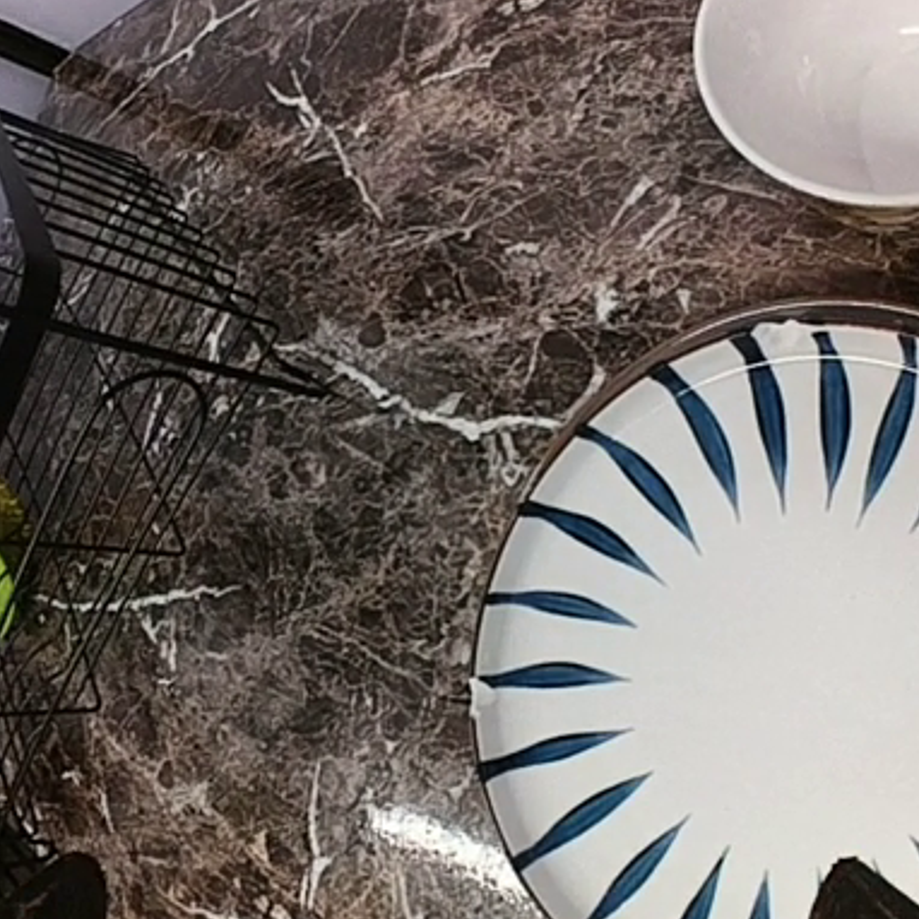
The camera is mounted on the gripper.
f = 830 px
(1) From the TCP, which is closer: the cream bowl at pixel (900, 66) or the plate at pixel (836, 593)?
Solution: The plate is closer.
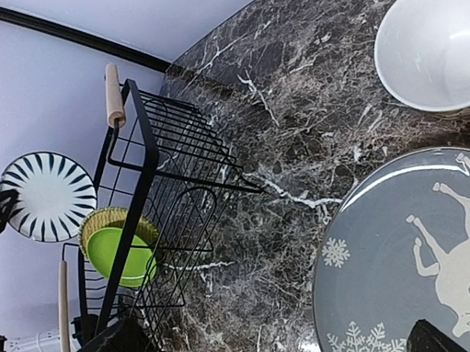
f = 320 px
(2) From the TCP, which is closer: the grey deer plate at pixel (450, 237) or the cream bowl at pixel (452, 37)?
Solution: The grey deer plate is closer.
